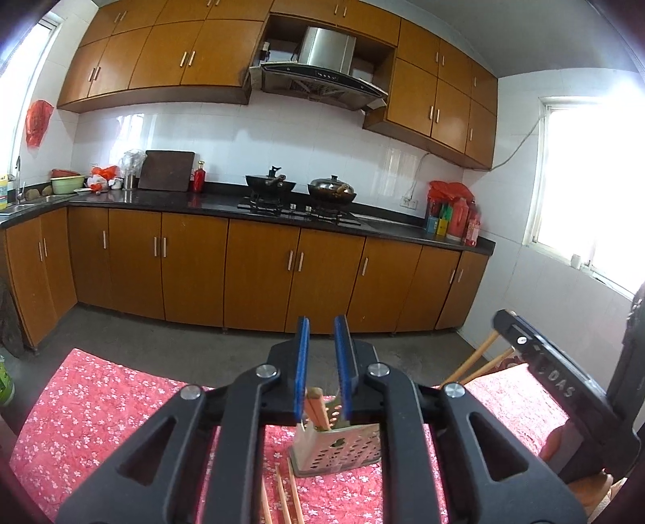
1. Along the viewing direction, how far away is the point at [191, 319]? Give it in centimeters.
around 132.3cm
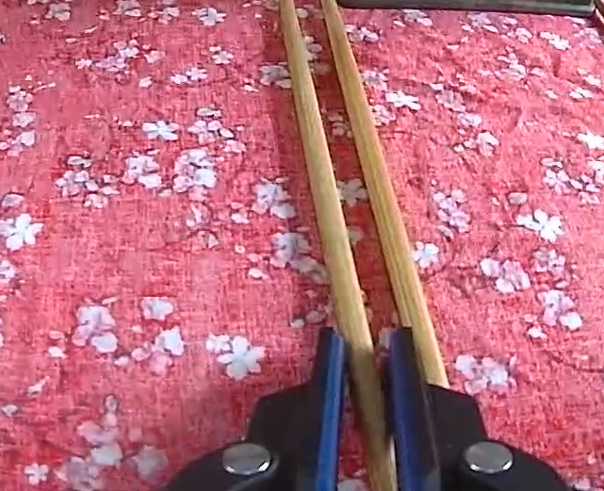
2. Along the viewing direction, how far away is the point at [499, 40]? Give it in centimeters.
around 21.3cm
